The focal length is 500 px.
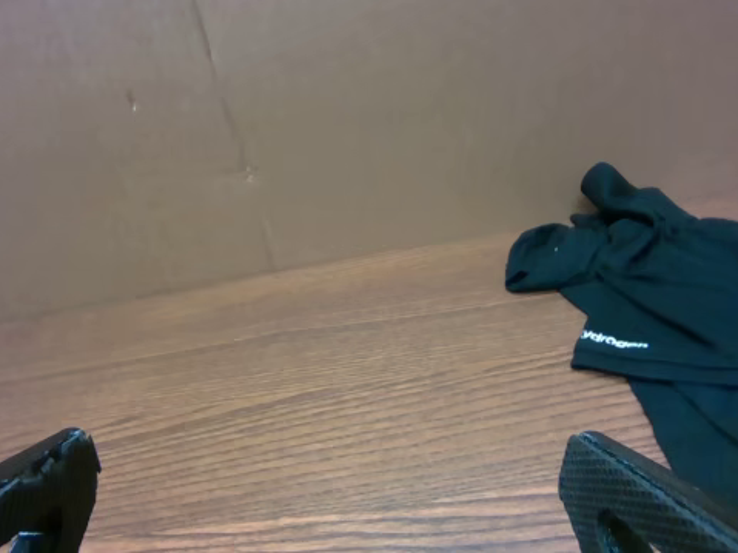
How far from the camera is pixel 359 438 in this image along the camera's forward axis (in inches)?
14.01

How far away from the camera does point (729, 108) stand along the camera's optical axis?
22.74 inches

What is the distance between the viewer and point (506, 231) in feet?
2.063

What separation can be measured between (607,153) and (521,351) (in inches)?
12.19

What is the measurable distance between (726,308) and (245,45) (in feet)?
1.601

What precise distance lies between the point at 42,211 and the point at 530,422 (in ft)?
1.946

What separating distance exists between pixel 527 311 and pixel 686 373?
0.139 meters

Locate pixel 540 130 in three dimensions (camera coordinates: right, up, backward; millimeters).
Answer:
(191, 165, -577)

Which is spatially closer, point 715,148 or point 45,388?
point 45,388

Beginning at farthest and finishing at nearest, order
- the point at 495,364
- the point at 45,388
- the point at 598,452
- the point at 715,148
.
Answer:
the point at 715,148 → the point at 45,388 → the point at 495,364 → the point at 598,452

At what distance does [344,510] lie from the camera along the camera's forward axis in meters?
0.304

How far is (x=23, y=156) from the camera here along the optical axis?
0.549 metres

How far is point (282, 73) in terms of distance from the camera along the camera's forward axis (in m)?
0.529

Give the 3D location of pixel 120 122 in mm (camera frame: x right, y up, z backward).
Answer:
(-280, 174, -540)

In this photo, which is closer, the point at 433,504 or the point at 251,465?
the point at 433,504

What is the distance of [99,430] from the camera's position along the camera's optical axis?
0.408 meters

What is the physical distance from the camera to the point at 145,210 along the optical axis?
0.592 m

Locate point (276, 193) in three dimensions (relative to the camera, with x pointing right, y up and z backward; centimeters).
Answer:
(-11.2, 10.0, -59.4)

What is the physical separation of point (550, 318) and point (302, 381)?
0.732 feet

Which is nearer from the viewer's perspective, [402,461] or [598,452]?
[598,452]

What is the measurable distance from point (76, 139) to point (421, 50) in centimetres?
39.9

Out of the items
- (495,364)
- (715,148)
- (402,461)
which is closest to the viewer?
(402,461)

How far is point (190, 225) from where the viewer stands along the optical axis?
60.7 cm
